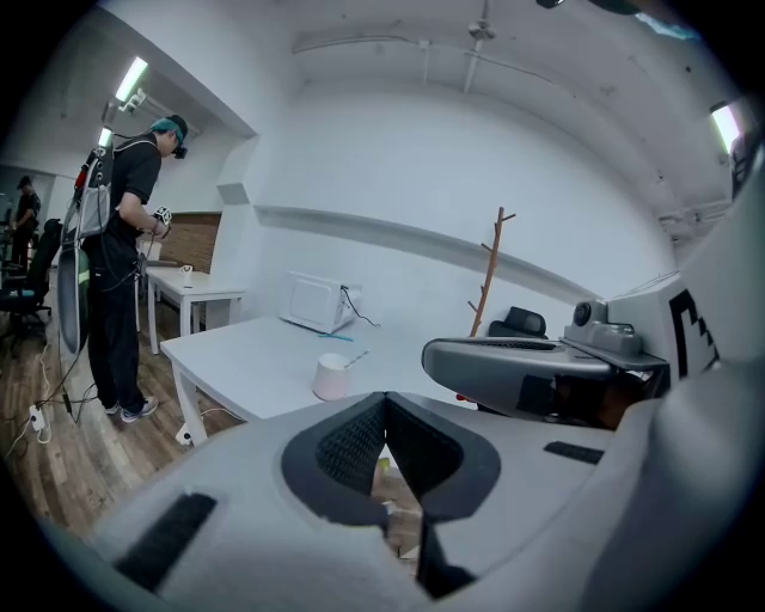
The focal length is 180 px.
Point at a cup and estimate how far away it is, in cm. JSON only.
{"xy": [332, 378], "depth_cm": 38.0}
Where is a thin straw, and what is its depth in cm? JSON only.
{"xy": [355, 355], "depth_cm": 69.1}
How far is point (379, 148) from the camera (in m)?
1.123
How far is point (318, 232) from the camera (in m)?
1.362
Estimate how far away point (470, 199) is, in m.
1.099
